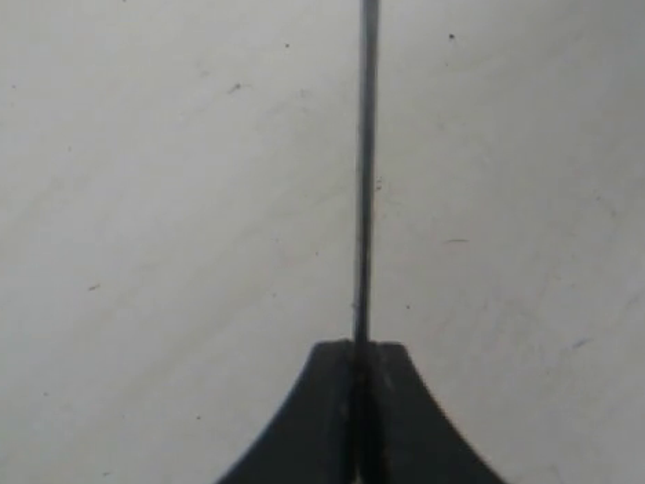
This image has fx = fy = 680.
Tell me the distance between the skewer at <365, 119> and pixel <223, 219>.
57 mm
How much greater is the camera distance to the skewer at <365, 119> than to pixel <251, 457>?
132 mm
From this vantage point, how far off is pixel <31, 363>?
237 mm
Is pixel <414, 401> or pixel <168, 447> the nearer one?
pixel <414, 401>
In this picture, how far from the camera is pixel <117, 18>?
241 mm
